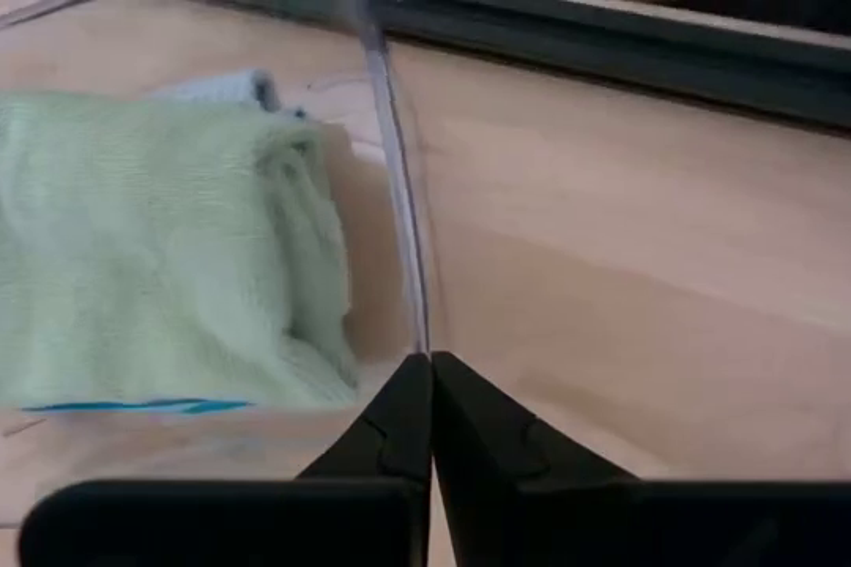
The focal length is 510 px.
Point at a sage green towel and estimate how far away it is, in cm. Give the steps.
Location: (111, 265)
Edge pixels: (110, 99), (112, 400)
Apparent size = sqrt((112 - 110)**2 + (400 - 99)**2) = 301 px
True size ~ 10.7 cm
Distance from the camera = focal length * true size / apparent size = 510 * 10.7 / 301 = 18.1 cm
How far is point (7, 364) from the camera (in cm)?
19.5
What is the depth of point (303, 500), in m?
0.035
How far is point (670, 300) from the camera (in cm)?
17.9
